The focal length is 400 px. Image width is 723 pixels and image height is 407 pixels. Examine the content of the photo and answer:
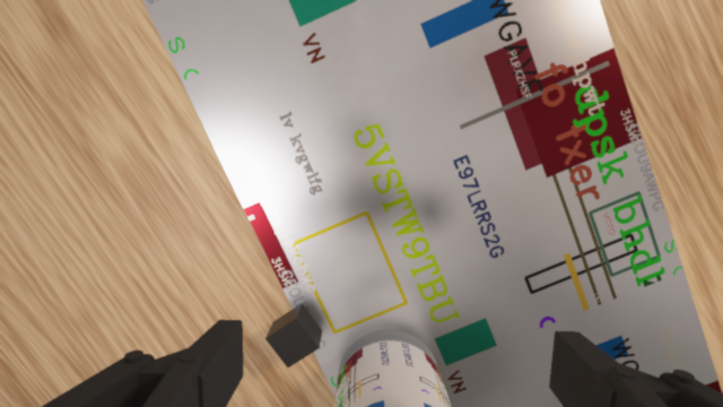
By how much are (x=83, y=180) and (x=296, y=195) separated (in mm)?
135

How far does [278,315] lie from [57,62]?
207mm

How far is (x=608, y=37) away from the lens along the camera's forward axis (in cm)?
24.3

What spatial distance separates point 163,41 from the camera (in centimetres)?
24.1

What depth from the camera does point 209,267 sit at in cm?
26.5

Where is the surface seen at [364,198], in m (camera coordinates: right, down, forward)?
(0.002, -0.003, 0.257)

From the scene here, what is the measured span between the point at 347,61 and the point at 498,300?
182 millimetres

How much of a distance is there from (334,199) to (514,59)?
0.139 m

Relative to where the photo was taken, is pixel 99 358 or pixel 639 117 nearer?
pixel 639 117

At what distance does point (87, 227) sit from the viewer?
260 mm

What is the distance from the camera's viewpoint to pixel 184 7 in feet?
0.782

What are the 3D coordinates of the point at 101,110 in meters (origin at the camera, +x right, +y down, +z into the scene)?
(-0.160, -0.057, 0.248)

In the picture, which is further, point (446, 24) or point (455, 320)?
point (455, 320)

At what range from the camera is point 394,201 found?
0.258m

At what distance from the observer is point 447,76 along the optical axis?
0.806 feet

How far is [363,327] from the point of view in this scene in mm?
271

